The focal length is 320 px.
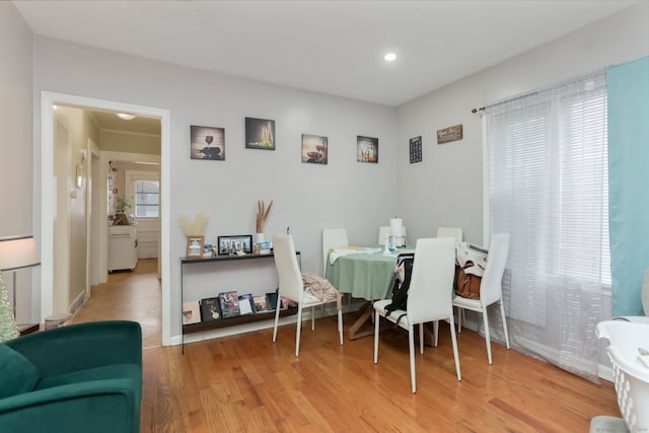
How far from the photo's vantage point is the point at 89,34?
99.5 inches

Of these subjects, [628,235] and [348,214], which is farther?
[348,214]

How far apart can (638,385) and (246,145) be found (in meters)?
3.21

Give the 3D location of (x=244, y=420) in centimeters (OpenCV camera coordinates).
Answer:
(-47, 120, 190)

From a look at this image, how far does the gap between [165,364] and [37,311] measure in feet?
3.52

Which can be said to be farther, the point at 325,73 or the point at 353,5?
the point at 325,73

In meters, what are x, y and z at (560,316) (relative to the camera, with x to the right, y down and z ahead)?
(1.86, 0.79, 2.54)

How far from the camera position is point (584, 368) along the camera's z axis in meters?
2.37

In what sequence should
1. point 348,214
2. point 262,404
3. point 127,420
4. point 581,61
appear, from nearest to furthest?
1. point 127,420
2. point 262,404
3. point 581,61
4. point 348,214

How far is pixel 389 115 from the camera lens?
14.0 feet

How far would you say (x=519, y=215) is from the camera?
2.84 metres

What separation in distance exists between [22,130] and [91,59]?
82 cm

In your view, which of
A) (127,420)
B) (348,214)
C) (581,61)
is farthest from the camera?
(348,214)

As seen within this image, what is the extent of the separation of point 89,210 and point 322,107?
3.69m

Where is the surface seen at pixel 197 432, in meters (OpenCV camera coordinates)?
(-0.71, 1.20, 1.79)

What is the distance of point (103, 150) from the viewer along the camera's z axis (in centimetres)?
549

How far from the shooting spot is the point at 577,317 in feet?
7.99

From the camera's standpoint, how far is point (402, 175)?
4.21m

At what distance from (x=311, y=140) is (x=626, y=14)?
272 centimetres

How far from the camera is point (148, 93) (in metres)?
2.91

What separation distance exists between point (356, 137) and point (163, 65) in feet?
7.18

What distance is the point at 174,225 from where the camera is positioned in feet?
9.90

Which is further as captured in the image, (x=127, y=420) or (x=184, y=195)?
(x=184, y=195)
